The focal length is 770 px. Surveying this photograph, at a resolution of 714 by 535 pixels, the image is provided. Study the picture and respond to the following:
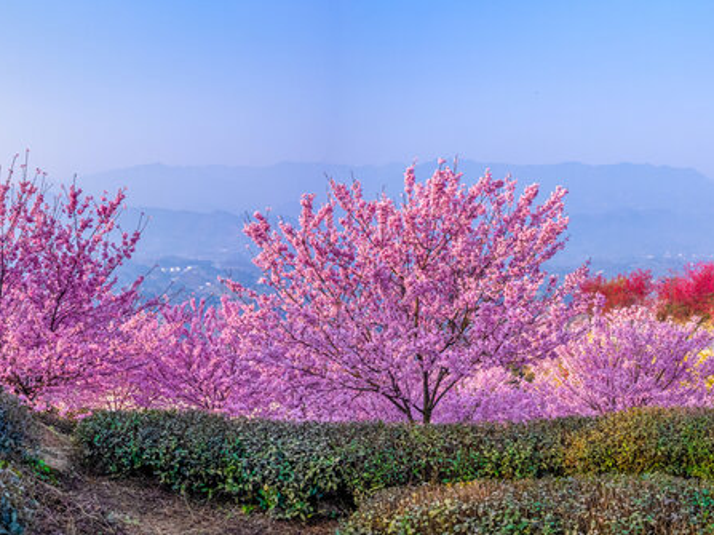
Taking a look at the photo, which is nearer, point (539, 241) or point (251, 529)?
point (251, 529)

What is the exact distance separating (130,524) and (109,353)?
17.0ft

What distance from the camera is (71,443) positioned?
861 centimetres

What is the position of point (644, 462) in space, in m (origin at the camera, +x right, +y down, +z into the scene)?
(3.13, 2.13, 8.58)

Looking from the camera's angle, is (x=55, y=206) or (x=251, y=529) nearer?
(x=251, y=529)

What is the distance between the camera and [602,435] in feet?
28.4

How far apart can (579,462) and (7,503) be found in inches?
232

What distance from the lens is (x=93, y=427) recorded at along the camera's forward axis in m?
8.00

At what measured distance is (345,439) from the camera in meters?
7.90

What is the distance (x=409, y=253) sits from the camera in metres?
9.64

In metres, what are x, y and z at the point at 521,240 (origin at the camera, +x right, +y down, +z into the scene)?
(1.97, -0.33, 9.41)

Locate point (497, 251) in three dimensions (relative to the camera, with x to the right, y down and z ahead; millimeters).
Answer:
(1737, -198, 9681)

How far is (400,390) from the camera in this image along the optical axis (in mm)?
10061

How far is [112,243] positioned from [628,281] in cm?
2139

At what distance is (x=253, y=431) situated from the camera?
799 cm

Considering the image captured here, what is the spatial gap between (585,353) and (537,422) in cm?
421

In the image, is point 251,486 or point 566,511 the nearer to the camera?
point 566,511

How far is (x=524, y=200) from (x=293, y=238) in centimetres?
291

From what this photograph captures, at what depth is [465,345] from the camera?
378 inches

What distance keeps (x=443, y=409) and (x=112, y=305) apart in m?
5.46

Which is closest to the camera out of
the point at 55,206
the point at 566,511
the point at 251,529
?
the point at 566,511

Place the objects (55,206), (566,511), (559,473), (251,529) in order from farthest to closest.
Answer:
(55,206), (559,473), (251,529), (566,511)

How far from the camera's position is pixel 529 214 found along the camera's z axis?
9755 mm
